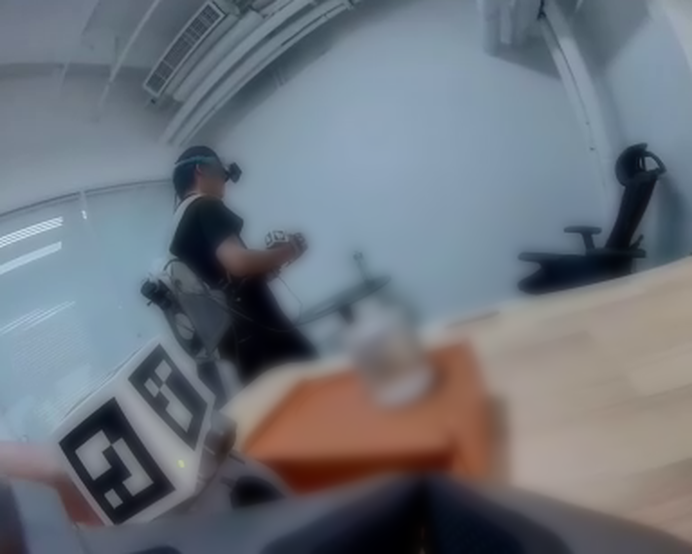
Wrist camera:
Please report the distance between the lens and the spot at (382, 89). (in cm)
Looking through the camera, the spot at (382, 89) is about 190.8 cm away.
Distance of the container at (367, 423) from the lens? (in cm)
The container at (367, 423) lies at roughly 22.0 cm from the camera.
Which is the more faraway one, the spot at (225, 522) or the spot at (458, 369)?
Looking at the spot at (225, 522) and the spot at (458, 369), the one further back is the spot at (458, 369).
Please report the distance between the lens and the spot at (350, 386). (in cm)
The spot at (350, 386) is at a depth of 30.3 cm.
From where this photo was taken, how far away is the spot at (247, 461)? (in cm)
The distance between the lens and the spot at (247, 461) is 19.1 cm.
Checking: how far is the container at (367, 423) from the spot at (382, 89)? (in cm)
The Euclidean distance from the container at (367, 423) to the spot at (382, 89) measures 228.3 cm.
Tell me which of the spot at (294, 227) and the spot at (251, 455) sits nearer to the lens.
Measured from the camera, the closer of the spot at (294, 227) and the spot at (251, 455) is the spot at (251, 455).
